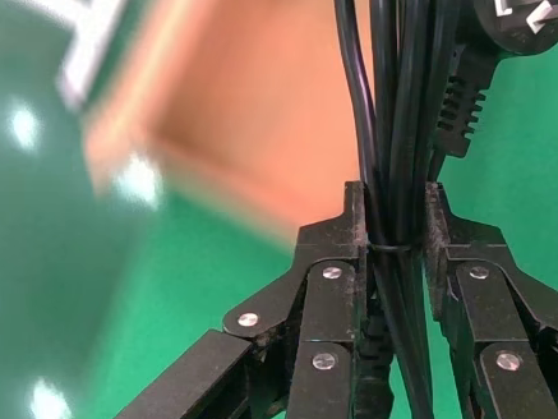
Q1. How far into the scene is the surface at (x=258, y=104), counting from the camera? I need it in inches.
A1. 16.9

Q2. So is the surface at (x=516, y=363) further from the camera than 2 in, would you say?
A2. Yep

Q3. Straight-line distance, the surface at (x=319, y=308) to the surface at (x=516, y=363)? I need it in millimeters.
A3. 39

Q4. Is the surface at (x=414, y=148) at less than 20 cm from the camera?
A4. Yep

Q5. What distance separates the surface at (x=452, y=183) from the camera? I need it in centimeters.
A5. 33.4

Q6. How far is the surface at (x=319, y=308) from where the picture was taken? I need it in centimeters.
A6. 11.2

